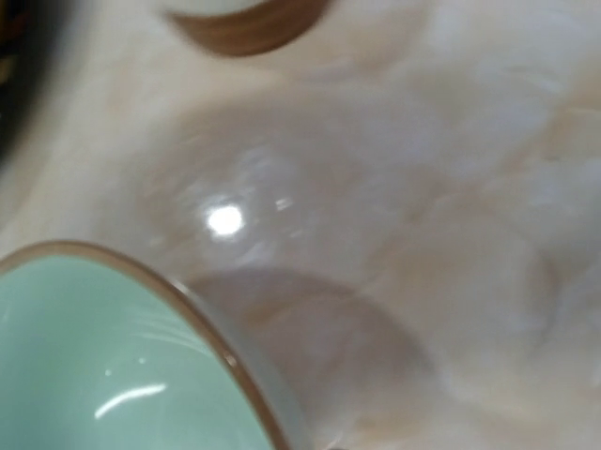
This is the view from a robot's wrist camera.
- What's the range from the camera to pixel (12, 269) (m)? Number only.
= 0.103
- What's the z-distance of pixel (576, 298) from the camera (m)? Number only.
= 0.147
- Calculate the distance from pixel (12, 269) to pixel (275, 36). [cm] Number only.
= 11.1
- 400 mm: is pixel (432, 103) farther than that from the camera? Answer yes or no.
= no
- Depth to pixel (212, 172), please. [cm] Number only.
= 17.3
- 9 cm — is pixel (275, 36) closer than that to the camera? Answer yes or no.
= no
